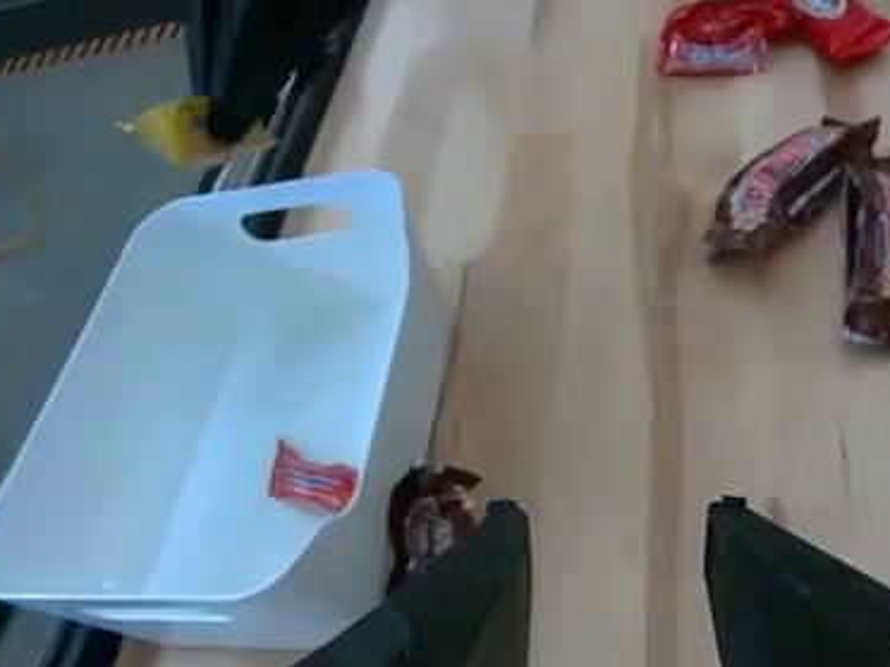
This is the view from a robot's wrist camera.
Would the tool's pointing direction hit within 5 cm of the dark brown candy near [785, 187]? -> no
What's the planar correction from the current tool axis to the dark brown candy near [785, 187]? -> right: 9.5 cm, then up: 2.6 cm
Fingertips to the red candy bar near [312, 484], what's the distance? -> 25.3 cm
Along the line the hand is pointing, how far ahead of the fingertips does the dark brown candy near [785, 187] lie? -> 26.3 cm
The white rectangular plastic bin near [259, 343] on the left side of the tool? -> yes
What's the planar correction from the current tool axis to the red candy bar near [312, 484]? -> left: 11.4 cm, then down: 9.3 cm
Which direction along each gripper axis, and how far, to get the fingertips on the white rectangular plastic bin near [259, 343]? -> left: 16.4 cm, then down: 5.5 cm, then forward: 29.5 cm
